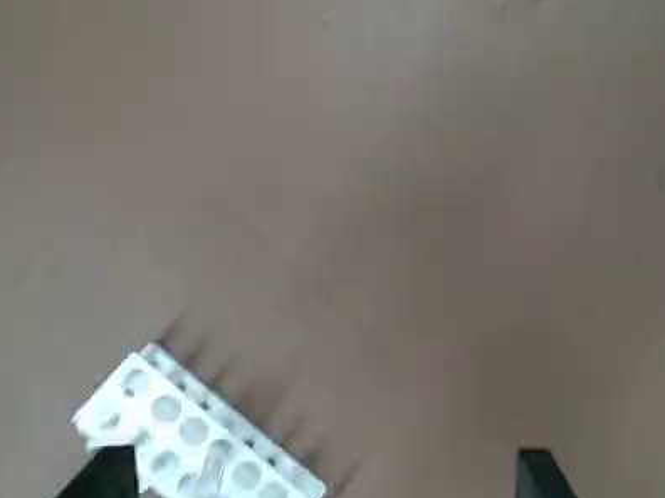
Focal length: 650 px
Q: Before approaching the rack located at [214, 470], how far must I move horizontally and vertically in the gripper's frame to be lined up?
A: It's 120 millimeters left and 176 millimeters down.
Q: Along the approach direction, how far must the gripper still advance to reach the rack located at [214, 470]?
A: 348 millimeters or so.
